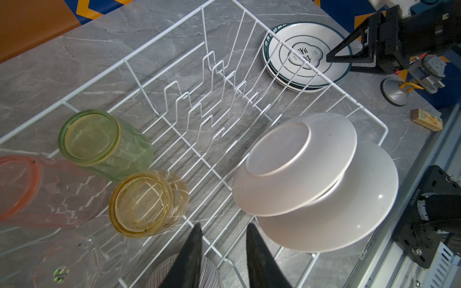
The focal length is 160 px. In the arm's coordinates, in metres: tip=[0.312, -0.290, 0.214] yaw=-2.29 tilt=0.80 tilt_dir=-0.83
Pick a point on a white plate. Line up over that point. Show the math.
White plate: pixel (332, 223)
Going straight down, the gripper lands at: (209, 212)
Error right in the image ≈ 0.117 m
Error up in the image ≈ -0.004 m
Image right, in the arm's axes = (cos(yaw), sin(yaw)) = (cos(-2.29), sin(-2.29)) = (-0.659, -0.752)
Image up, in the arm's axes = (-sin(yaw), cos(yaw)) = (0.752, -0.659)
Move = error right * image right + error up * image up = 0.117 * (-0.659, -0.752) + (-0.004) * (0.752, -0.659) = (-0.080, -0.085) m
New position = tip + move = (0.312, -0.290) + (-0.080, -0.085) = (0.232, -0.375) m
Distance to move = sqrt((-0.080)^2 + (-0.085)^2) = 0.117 m
Lined up to begin with (within 0.02 m)? 0.117 >= 0.02, so no
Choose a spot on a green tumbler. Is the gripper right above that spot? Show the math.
Green tumbler: pixel (100, 142)
Going straight down, the gripper lands at: (209, 212)
Error right in the image ≈ -0.129 m
Error up in the image ≈ 0.078 m
Image right, in the arm's axes = (cos(yaw), sin(yaw)) = (cos(-2.29), sin(-2.29)) = (-0.659, -0.752)
Image up, in the arm's axes = (-sin(yaw), cos(yaw)) = (0.752, -0.659)
Move = error right * image right + error up * image up = -0.129 * (-0.659, -0.752) + 0.078 * (0.752, -0.659) = (0.144, 0.046) m
New position = tip + move = (0.312, -0.290) + (0.144, 0.046) = (0.456, -0.244) m
Distance to move = sqrt(0.144^2 + 0.046^2) = 0.151 m
Lined up (within 0.02 m)? 0.151 >= 0.02, so no
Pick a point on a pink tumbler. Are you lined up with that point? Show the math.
Pink tumbler: pixel (51, 194)
Going straight down, the gripper lands at: (209, 212)
Error right in the image ≈ -0.180 m
Error up in the image ≈ 0.026 m
Image right, in the arm's axes = (cos(yaw), sin(yaw)) = (cos(-2.29), sin(-2.29)) = (-0.659, -0.752)
Image up, in the arm's axes = (-sin(yaw), cos(yaw)) = (0.752, -0.659)
Move = error right * image right + error up * image up = -0.180 * (-0.659, -0.752) + 0.026 * (0.752, -0.659) = (0.138, 0.118) m
New position = tip + move = (0.312, -0.290) + (0.138, 0.118) = (0.450, -0.172) m
Distance to move = sqrt(0.138^2 + 0.118^2) = 0.182 m
Lined up (within 0.02 m)? 0.182 >= 0.02, so no
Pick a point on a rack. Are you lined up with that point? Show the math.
Rack: pixel (210, 114)
Going straight down, the gripper lands at: (209, 212)
Error right in the image ≈ -0.002 m
Error up in the image ≈ 0.175 m
Image right, in the arm's axes = (cos(yaw), sin(yaw)) = (cos(-2.29), sin(-2.29)) = (-0.659, -0.752)
Image up, in the arm's axes = (-sin(yaw), cos(yaw)) = (0.752, -0.659)
Move = error right * image right + error up * image up = -0.002 * (-0.659, -0.752) + 0.175 * (0.752, -0.659) = (0.133, -0.114) m
New position = tip + move = (0.312, -0.290) + (0.133, -0.114) = (0.445, -0.404) m
Distance to move = sqrt(0.133^2 + (-0.114)^2) = 0.175 m
Lined up (within 0.02 m)? 0.175 >= 0.02, so no
